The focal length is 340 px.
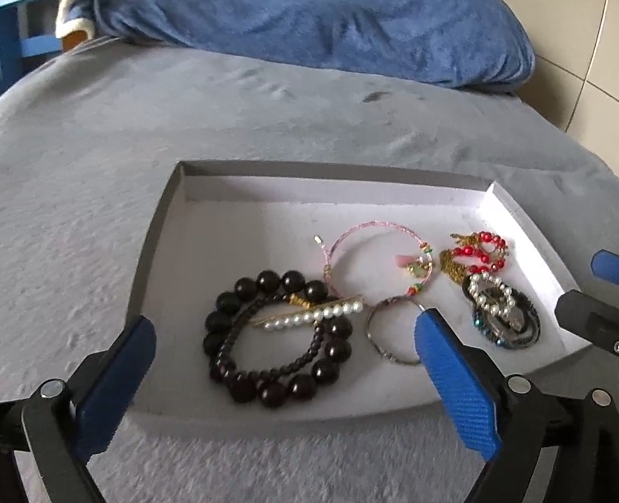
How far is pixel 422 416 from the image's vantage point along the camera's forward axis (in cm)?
15.0

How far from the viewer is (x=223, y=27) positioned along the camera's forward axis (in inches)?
26.47

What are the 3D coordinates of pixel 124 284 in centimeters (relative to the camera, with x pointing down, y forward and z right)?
(2.3, 18.7, -11.5)

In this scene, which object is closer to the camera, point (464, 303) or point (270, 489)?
point (270, 489)

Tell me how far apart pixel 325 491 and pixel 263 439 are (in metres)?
0.039

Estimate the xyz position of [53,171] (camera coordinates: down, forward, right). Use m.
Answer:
(-0.074, 0.254, -0.251)

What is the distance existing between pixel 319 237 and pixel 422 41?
0.817 m

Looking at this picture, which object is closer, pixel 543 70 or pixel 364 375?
pixel 364 375

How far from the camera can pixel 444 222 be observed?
283mm

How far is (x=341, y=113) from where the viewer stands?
44.7cm

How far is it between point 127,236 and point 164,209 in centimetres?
4.4

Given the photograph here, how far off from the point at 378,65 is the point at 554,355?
2.591 feet

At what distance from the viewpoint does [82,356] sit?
0.483ft

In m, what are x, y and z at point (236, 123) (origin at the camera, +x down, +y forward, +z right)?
(-0.154, 0.378, -0.087)

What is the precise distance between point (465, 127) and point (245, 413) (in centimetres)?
56.6

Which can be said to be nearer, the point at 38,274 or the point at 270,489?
the point at 270,489

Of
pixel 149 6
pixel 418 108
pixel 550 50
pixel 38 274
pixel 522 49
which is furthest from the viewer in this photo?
pixel 550 50

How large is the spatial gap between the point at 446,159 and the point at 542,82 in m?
1.420

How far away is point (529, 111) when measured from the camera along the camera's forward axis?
783 mm

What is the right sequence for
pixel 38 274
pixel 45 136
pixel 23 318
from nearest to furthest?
pixel 23 318
pixel 38 274
pixel 45 136

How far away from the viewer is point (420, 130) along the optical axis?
1.504 ft

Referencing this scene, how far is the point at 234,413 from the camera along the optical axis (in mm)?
145

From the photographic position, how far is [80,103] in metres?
0.370
